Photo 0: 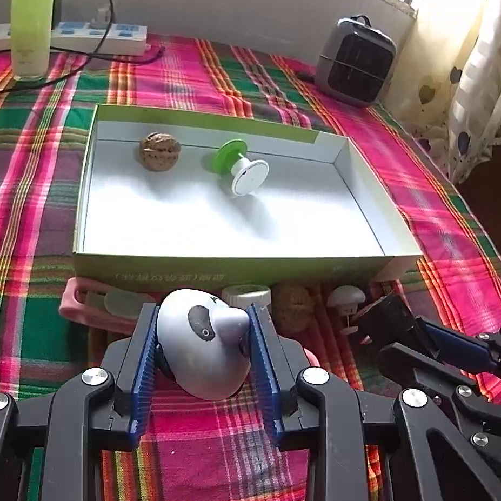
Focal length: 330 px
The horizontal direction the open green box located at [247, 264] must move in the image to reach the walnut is left.
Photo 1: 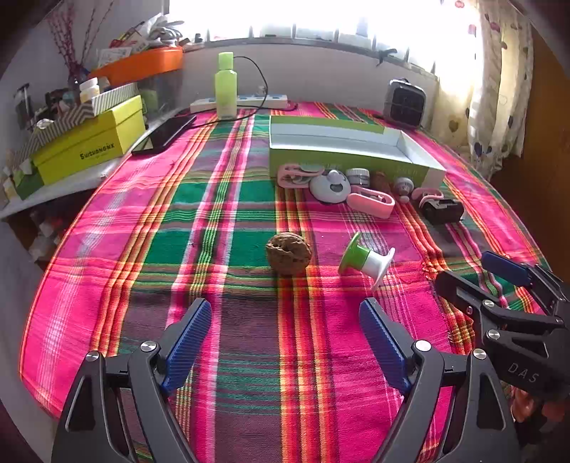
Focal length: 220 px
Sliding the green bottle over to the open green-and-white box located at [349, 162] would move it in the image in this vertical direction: down.
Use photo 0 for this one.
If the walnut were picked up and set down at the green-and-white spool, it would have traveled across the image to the right.
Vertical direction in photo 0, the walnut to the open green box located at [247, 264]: down.
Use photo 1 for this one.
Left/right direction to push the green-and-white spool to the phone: left.
